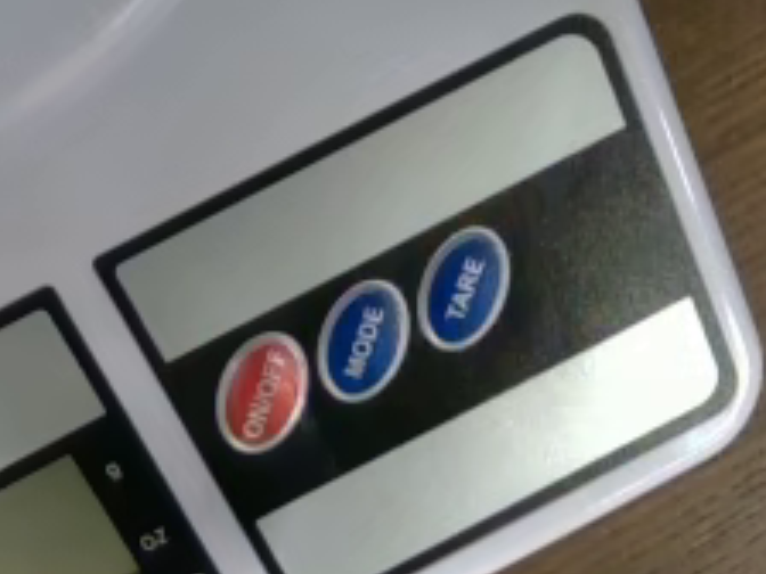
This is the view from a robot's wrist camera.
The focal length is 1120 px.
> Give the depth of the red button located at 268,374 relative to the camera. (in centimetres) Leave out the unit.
14.0
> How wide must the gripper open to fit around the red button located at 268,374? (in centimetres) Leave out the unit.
1.1
